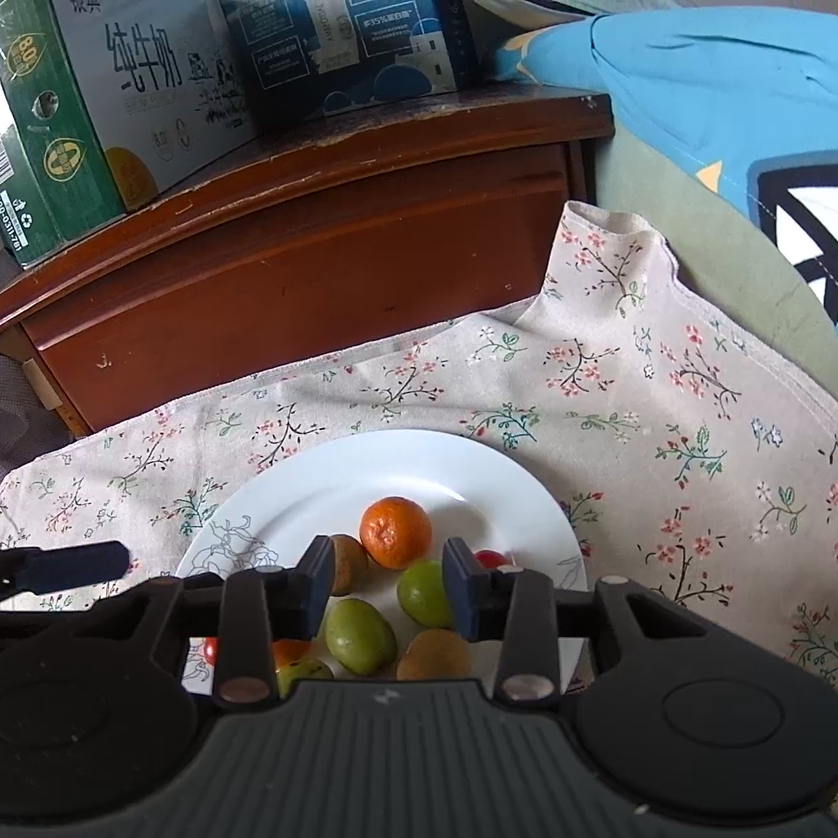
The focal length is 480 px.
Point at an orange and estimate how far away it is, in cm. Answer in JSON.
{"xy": [393, 526], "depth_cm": 21.2}
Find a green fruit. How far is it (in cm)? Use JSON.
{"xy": [361, 640], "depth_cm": 18.0}
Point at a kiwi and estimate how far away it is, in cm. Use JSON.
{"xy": [436, 655], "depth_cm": 16.8}
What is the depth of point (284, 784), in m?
0.040
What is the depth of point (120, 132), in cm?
23.6
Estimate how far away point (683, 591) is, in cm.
18.0
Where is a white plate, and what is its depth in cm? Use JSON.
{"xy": [480, 497], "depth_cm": 23.8}
